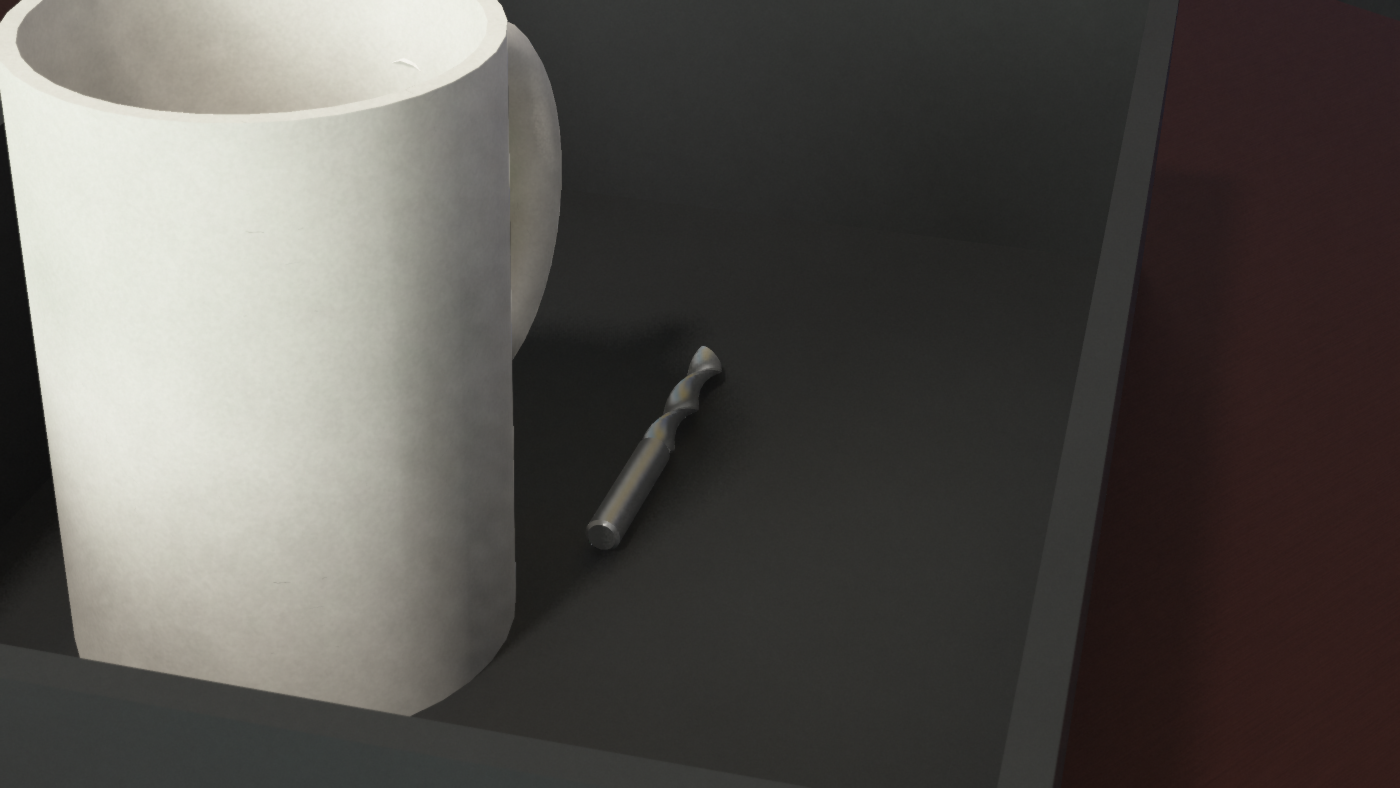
**camera-to-pixel (685, 384) minus camera-to-mug at (283, 328) in cm? Roughly is fine.**
13 cm

**Pixel (530, 205) and pixel (540, 7): which is further from the camera?**
pixel (540, 7)

**Camera distance of pixel (526, 251) in cm? Roughly is fine.**
41 cm

**Say whether pixel (1212, 585) sits closer to the lens than pixel (710, 271) does.**
yes

**Tell me if pixel (722, 69) is beyond 87 cm from the camera.**
no

**Could you tell me how far apart pixel (526, 251) and pixel (540, 7) really are in cm? Roughly is fine.**
12 cm

